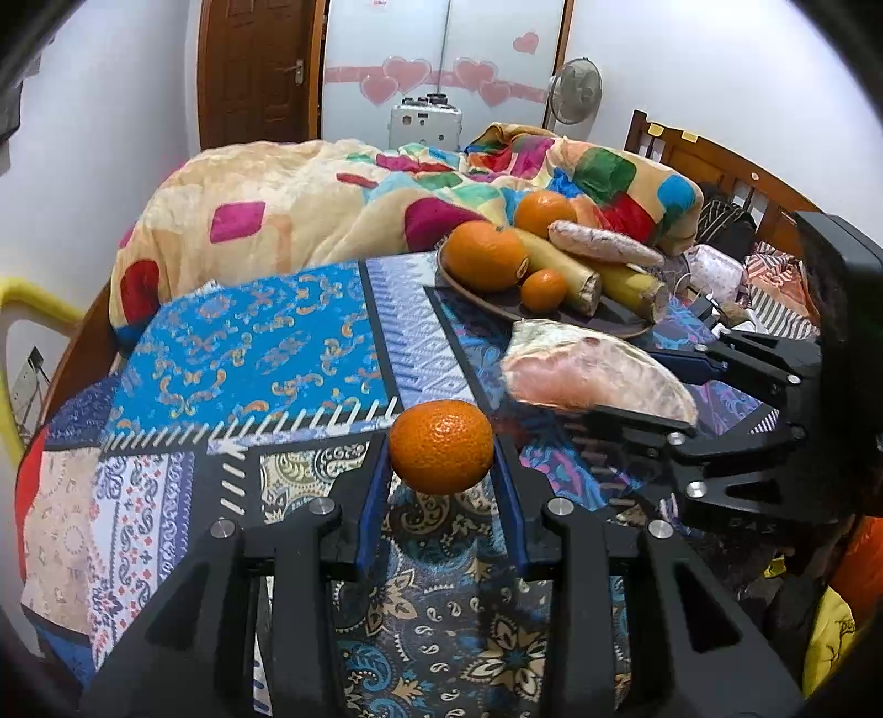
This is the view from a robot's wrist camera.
Prompt: Is the small orange at pixel 440,442 less broad than 5 cm?
Response: Yes

Prompt: Horizontally in the photo, is the path from the small orange at pixel 440,442 to the wooden headboard at pixel 697,158 to the right or to the left?
Response: Right

Prompt: Horizontally, relative to the brown plate at pixel 614,320, is the small orange at pixel 440,442 left or right in the picture?
Response: Left

Prompt: What is the depth of the wooden headboard at pixel 697,158 relative to the brown plate at pixel 614,320, as seen from the camera: farther or closer?
Response: Farther

Prompt: Does the small orange at pixel 440,442 need to move down or up in the image so that it reaches the wooden headboard at pixel 697,158?
Response: Up

